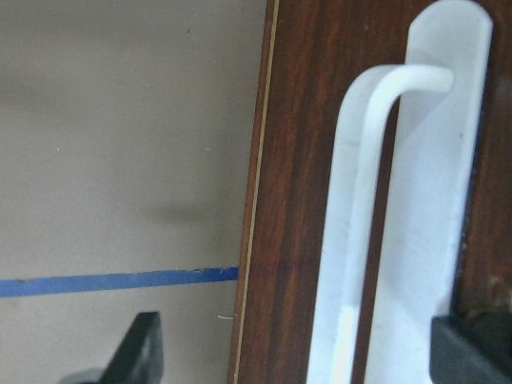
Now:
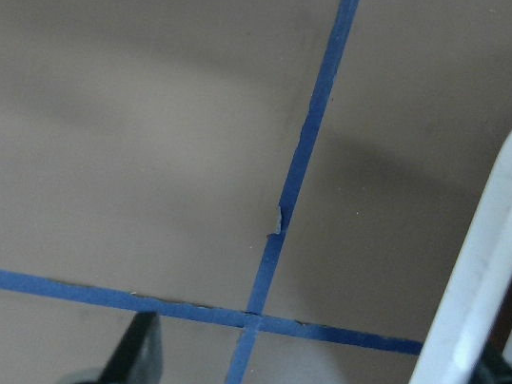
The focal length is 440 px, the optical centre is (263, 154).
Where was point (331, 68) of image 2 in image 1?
out of view
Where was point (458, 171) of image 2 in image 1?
[169, 87]
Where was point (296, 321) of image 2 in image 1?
[15, 280]
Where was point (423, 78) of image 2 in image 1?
out of view
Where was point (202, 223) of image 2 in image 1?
out of view
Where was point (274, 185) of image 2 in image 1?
out of view
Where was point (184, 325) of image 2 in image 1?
out of view
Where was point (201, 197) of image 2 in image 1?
out of view
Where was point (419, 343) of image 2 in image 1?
[175, 272]
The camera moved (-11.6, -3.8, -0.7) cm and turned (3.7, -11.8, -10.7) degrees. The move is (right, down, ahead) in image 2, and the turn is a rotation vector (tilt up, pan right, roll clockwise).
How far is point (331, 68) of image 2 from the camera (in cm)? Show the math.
Match in image 1: out of view, so can't triangulate
Depth ≈ 24.3 cm
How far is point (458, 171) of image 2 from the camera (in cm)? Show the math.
Match in image 1: (169, 87)
Lens distortion: small
Corrected for the turn = (169, 87) rotated by (-3.7, 11.8, 10.7) degrees = (272, 109)
Parallax in x = 272 - 458 = -186 px
Pixels from centre = 272 - 263 = 9 px
Depth = (focal length × move right - pixels from centre × move ahead) / parallax = (440 × (-11.6) - 9 × (-0.7)) / (-186) = (-5104 - (-6.3)) / (-186) = -5097.7 / (-186) = 27.4 cm
